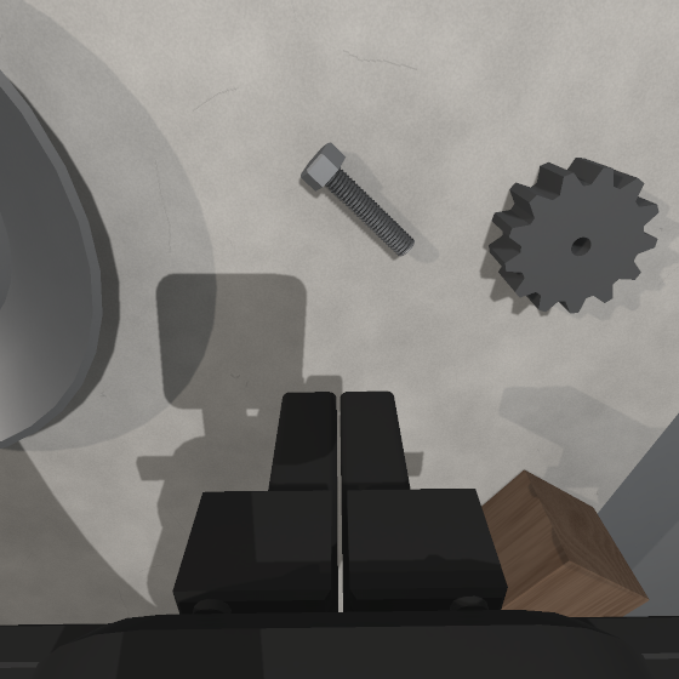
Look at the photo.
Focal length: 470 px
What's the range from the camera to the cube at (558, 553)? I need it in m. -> 0.190
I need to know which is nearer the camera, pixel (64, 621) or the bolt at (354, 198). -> bolt at (354, 198)
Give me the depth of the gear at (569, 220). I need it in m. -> 0.148
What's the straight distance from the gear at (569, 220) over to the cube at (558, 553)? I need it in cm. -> 13.2
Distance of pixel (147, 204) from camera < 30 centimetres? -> yes
